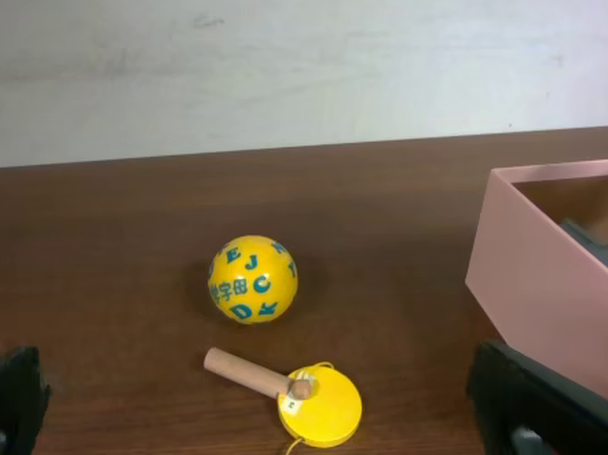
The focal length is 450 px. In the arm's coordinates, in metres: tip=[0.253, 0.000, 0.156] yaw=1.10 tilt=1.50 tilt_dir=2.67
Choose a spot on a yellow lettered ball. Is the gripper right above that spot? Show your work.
Yellow lettered ball: pixel (252, 271)
Where the gripper would land: below the image
Gap right in the image ≈ -0.013 m
Gap up in the image ≈ 0.190 m
Image right, in the arm's axes = (cos(yaw), sin(yaw)) = (cos(1.10), sin(1.10)) = (0.454, 0.891)
Image up, in the arm's axes = (-sin(yaw), cos(yaw)) = (-0.891, 0.454)
Move = gap right · image right + gap up · image up = -0.013 · (0.454, 0.891) + 0.190 · (-0.891, 0.454) = (-0.175, 0.075) m
New position = tip + move = (0.253, 0.000) + (-0.175, 0.075) = (0.078, 0.075) m
Distance to move = √((-0.175)² + 0.075²) = 0.190 m
Lined up (within 0.02 m)? 0.190 ≥ 0.02, so no
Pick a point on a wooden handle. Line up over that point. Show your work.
Wooden handle: pixel (270, 384)
Where the gripper would land: below the image
Gap right in the image ≈ -0.003 m
Gap up in the image ≈ 0.118 m
Image right, in the arm's axes = (cos(yaw), sin(yaw)) = (cos(1.10), sin(1.10)) = (0.454, 0.891)
Image up, in the arm's axes = (-sin(yaw), cos(yaw)) = (-0.891, 0.454)
Move = gap right · image right + gap up · image up = -0.003 · (0.454, 0.891) + 0.118 · (-0.891, 0.454) = (-0.106, 0.051) m
New position = tip + move = (0.253, 0.000) + (-0.106, 0.051) = (0.147, 0.051) m
Distance to move = √((-0.106)² + 0.051²) = 0.118 m
Lined up before moving (within 0.02 m)? 0.118 ≥ 0.02, so no
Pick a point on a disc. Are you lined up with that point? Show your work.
Disc: pixel (322, 418)
Where the gripper would land: below the image
Gap right in the image ≈ 0.027 m
Gap up in the image ≈ 0.096 m
Image right, in the arm's axes = (cos(yaw), sin(yaw)) = (cos(1.10), sin(1.10)) = (0.454, 0.891)
Image up, in the arm's axes = (-sin(yaw), cos(yaw)) = (-0.891, 0.454)
Move = gap right · image right + gap up · image up = 0.027 · (0.454, 0.891) + 0.096 · (-0.891, 0.454) = (-0.073, 0.068) m
New position = tip + move = (0.253, 0.000) + (-0.073, 0.068) = (0.180, 0.068) m
Distance to move = √((-0.073)² + 0.068²) = 0.100 m
Lined up (within 0.02 m)? 0.100 ≥ 0.02, so no
